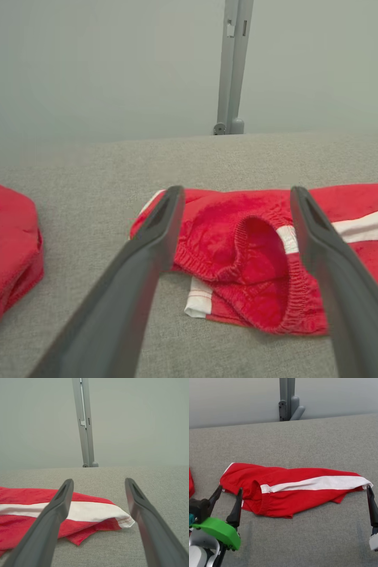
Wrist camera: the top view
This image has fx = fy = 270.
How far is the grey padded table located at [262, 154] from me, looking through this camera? approximately 0.400 m
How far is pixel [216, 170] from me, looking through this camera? approximately 0.362 m
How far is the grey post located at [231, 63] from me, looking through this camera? approximately 0.661 m
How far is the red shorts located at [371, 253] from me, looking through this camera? approximately 0.228 m
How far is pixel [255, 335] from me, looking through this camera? approximately 0.205 m
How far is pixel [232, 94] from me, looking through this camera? approximately 0.717 m
